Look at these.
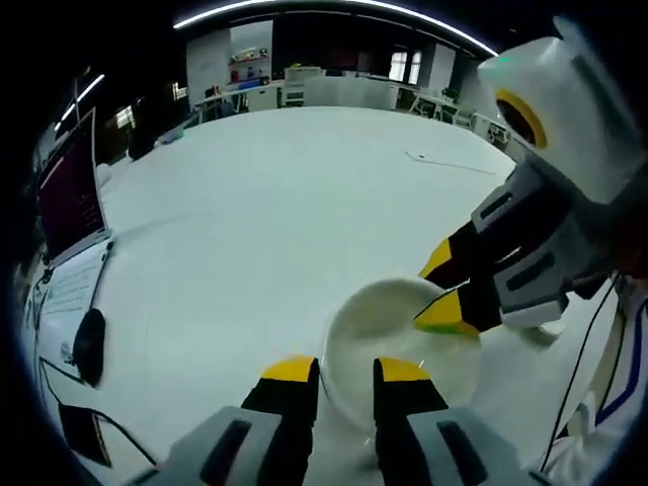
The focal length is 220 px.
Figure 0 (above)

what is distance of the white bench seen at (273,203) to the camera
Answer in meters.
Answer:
0.283
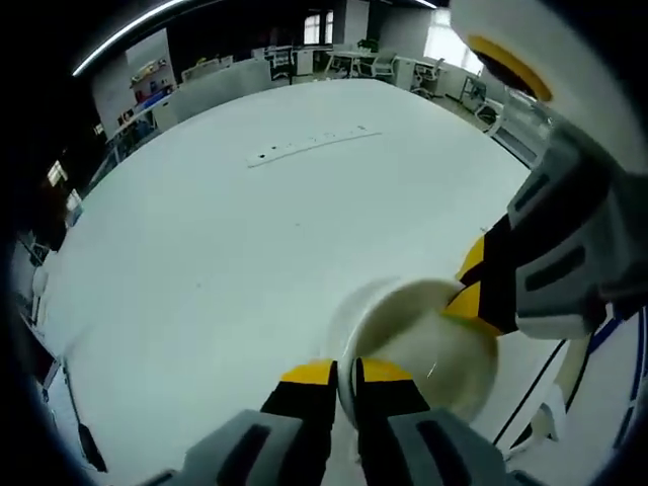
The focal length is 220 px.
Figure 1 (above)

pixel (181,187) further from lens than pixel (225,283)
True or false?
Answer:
true
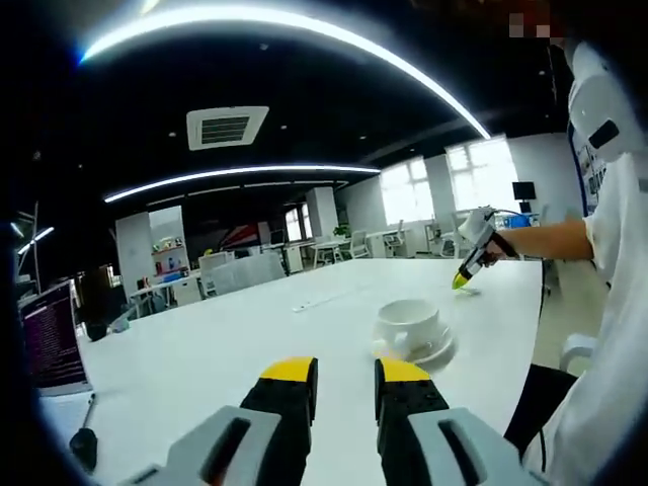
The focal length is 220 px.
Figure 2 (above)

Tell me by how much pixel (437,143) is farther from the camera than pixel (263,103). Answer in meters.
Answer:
2.140
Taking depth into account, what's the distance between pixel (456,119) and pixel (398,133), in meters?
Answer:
1.183
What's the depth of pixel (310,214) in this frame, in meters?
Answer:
6.156
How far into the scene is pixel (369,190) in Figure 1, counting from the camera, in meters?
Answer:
0.302
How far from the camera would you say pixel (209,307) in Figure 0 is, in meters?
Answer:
0.179
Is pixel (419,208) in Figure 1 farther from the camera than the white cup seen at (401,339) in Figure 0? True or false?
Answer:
true
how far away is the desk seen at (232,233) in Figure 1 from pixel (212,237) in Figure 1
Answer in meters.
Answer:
0.032
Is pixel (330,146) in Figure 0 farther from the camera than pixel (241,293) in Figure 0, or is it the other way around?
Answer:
pixel (330,146) in Figure 0
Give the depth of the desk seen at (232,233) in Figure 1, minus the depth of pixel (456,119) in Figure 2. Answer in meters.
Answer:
-2.500
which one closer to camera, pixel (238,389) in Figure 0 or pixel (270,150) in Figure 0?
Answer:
pixel (238,389) in Figure 0
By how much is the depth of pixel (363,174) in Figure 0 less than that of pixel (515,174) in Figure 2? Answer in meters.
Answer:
2.557
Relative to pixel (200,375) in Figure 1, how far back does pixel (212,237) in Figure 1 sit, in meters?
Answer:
0.086
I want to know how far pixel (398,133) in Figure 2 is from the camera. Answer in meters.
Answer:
3.433
